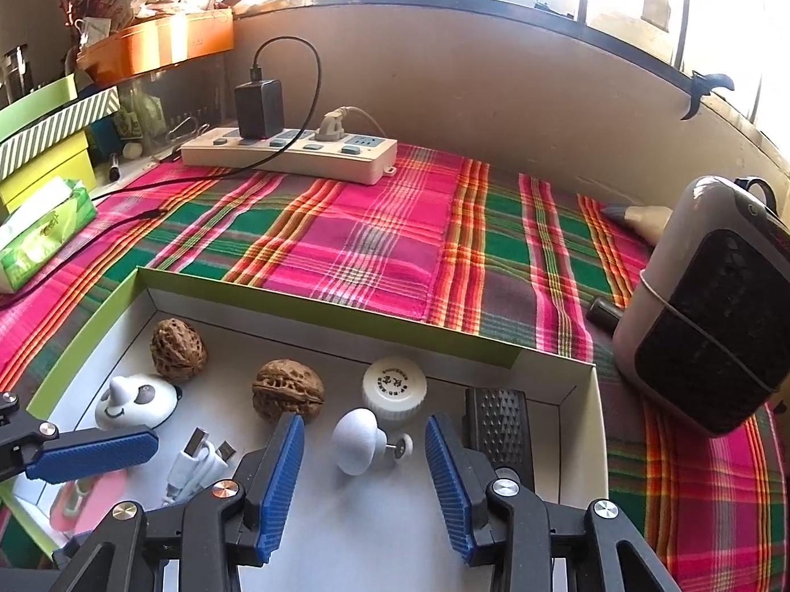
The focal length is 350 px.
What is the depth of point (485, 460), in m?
0.09
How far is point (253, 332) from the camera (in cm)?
17.6
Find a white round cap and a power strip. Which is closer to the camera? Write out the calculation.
White round cap: pixel (393, 382), depth ~ 14.1 cm
Power strip: pixel (362, 160), depth ~ 28.8 cm
Comparison: 14.1 < 28.8
Closer: white round cap
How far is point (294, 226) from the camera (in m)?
0.25
